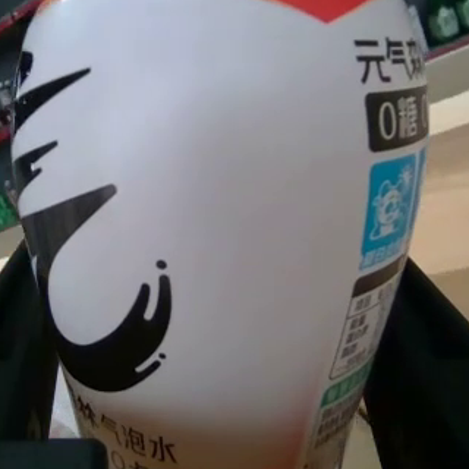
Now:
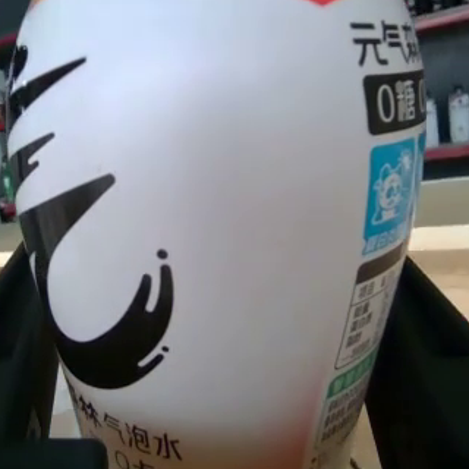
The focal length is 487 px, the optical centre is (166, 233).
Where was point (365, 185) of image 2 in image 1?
moved
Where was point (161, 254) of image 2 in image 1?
moved
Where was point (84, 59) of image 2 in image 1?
moved
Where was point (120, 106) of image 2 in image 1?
moved
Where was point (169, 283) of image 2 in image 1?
moved
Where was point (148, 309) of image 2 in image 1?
moved
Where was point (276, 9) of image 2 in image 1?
moved
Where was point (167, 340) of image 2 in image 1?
moved
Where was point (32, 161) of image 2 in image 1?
on the gripper
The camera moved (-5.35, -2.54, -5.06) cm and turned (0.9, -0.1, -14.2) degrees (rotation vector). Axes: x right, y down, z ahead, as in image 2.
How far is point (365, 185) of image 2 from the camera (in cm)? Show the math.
Same point in image 1: it moved, so can't triangulate
Depth ~ 6.6 cm
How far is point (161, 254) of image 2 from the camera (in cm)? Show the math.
Same point in image 1: it moved, so can't triangulate
Depth ~ 6.7 cm
